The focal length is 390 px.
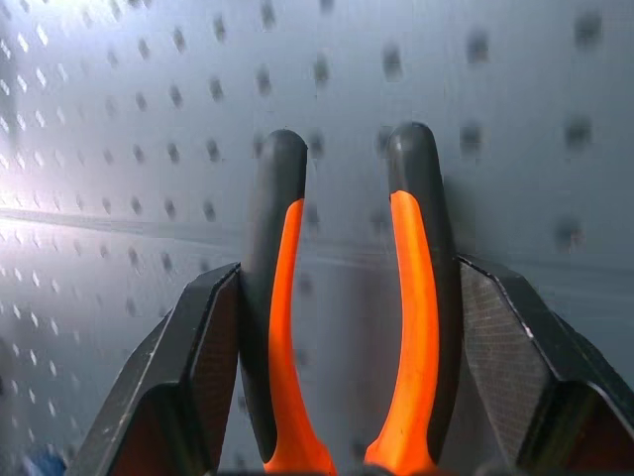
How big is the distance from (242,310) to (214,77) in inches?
4.12

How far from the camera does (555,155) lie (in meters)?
0.099

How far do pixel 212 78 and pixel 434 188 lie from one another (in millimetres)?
105

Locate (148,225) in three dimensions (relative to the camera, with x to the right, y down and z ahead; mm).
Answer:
(-72, -6, 172)

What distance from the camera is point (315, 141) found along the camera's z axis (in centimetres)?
13.2

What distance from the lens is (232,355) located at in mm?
81

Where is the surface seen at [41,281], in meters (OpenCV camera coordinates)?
(-0.152, 0.024, 0.217)

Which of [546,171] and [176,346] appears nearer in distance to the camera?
[176,346]

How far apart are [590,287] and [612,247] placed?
1.1 centimetres

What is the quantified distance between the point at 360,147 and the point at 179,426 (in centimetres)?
9.3

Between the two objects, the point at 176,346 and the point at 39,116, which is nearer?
the point at 176,346

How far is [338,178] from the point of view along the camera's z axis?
0.128m

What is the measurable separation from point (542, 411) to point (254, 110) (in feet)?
0.408

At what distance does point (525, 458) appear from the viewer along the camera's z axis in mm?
66

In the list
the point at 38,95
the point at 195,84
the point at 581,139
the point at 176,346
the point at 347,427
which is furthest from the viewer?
the point at 38,95

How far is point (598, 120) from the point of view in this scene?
0.094 m

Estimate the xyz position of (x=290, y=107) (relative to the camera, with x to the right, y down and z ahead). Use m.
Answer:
(-0.007, -0.045, 0.136)

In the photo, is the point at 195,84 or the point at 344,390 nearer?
the point at 344,390

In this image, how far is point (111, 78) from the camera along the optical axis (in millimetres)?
180

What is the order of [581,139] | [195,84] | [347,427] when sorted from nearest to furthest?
[581,139] → [347,427] → [195,84]

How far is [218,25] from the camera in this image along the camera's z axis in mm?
149

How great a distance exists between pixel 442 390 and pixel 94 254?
175 mm

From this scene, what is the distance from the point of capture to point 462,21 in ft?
0.354
